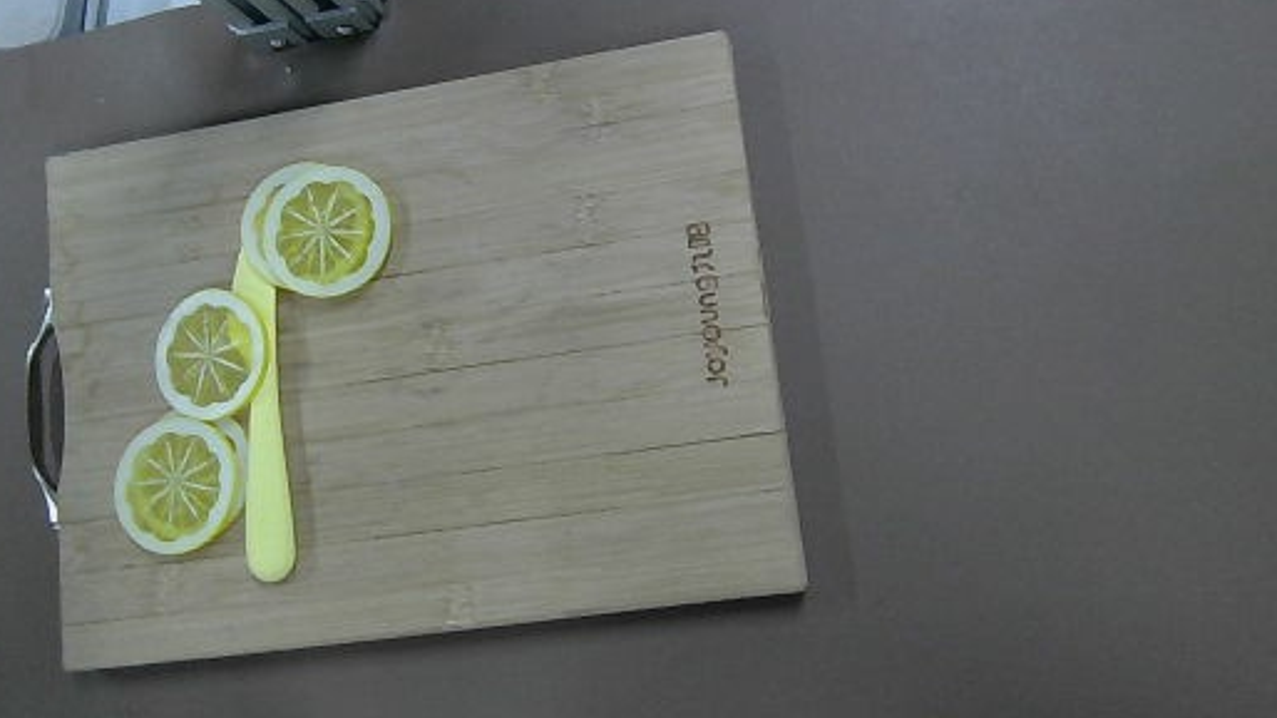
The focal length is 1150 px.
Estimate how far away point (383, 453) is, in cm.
49.6
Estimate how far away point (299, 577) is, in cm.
49.4
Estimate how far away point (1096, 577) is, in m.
0.452
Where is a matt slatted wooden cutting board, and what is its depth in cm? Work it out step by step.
Position in the image: (532, 436)
Opposite edges: (69, 390), (763, 312)
Size in the image = √((763 − 69)² + (390 − 312)²) = 698 px
Real size ≈ 31.9 cm
Depth = focal length × real size / size in the image = 1150 × 31.9 / 698 = 52.6 cm
